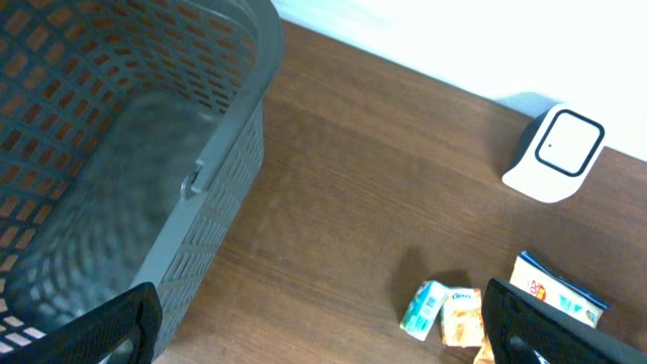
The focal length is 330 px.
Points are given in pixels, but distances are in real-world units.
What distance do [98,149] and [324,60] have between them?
0.389 meters

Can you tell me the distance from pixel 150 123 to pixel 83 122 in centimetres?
8.7

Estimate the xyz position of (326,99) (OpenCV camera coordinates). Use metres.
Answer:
(0.001, -0.143, 0.564)

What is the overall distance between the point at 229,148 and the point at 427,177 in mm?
382

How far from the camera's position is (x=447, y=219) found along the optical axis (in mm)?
517

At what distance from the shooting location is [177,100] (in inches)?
20.35

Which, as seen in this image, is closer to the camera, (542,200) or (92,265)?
(92,265)

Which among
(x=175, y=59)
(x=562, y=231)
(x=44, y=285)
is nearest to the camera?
(x=175, y=59)

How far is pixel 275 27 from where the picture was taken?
25.5 centimetres

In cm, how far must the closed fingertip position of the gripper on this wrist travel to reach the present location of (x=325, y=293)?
40.6

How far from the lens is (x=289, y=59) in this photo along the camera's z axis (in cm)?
58.2

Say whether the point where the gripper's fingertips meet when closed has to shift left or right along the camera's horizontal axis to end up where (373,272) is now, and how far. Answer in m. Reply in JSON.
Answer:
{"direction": "right", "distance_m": 0.073}

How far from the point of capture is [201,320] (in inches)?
18.30

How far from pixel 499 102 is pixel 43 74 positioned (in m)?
0.660

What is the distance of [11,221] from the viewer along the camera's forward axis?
1.343 ft

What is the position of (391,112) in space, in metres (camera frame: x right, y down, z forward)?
(0.114, -0.121, 0.562)

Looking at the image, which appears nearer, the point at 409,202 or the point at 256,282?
the point at 256,282

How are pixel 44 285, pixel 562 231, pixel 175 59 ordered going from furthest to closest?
pixel 562 231 → pixel 44 285 → pixel 175 59

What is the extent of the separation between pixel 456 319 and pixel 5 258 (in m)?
0.606

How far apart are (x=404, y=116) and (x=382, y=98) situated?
0.164ft

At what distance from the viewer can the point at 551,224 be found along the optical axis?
1.710 feet

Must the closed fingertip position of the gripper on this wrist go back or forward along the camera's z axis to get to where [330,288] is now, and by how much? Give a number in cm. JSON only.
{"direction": "forward", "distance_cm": 38.8}

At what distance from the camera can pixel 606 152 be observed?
1.831ft

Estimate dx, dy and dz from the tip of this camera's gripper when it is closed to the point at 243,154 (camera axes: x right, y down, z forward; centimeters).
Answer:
(-8.4, -6.4, 24.6)

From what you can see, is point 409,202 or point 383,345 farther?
point 409,202

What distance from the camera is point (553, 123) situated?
1.562ft

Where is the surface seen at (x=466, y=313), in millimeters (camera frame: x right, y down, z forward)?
(197, 183, 455)
